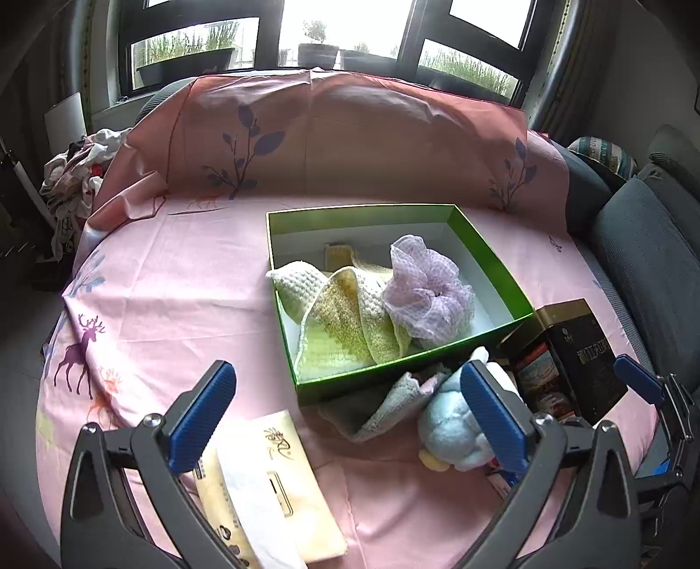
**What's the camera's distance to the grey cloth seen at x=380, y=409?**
about 192 millimeters

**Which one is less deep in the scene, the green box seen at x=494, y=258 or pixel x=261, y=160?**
the green box seen at x=494, y=258

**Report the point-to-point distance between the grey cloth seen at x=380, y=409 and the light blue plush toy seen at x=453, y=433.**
about 62 millimeters

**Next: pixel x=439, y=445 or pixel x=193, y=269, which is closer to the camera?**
pixel x=439, y=445

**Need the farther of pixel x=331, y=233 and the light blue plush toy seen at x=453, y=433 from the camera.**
pixel x=331, y=233

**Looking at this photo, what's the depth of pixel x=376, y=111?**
about 435 millimeters

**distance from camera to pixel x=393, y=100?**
about 439 millimeters

